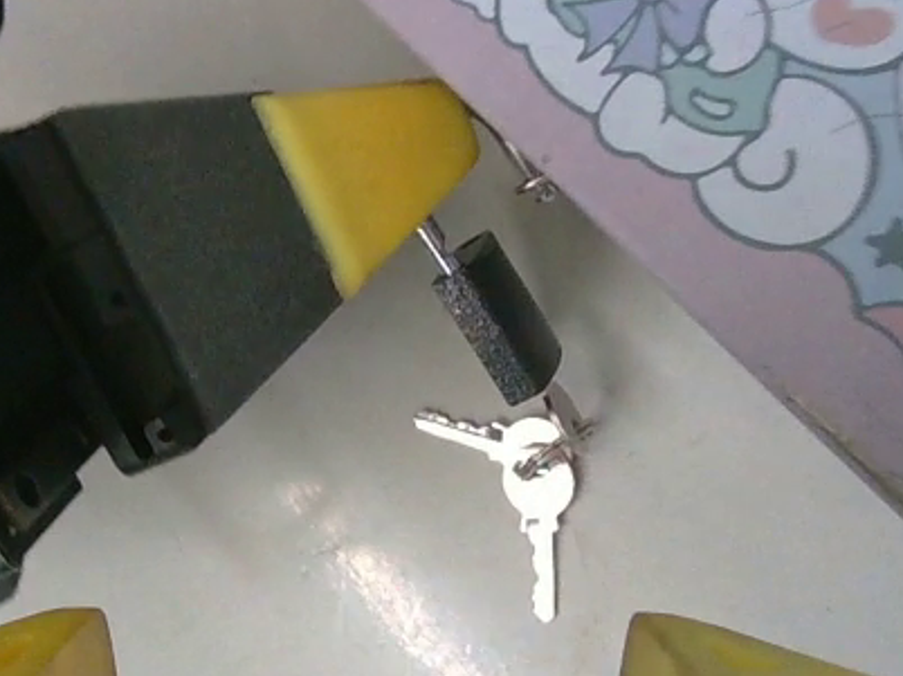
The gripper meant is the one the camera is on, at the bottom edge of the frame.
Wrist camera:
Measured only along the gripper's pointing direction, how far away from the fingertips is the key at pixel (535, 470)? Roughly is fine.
10 centimetres
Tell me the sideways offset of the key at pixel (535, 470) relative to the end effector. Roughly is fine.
4 centimetres right
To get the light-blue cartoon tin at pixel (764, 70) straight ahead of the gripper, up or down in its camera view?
Up
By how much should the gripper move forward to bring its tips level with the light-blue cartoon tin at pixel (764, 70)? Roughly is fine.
5 centimetres
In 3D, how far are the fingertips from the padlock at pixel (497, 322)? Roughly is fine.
9 centimetres
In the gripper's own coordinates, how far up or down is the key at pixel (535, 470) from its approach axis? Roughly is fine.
5 centimetres down
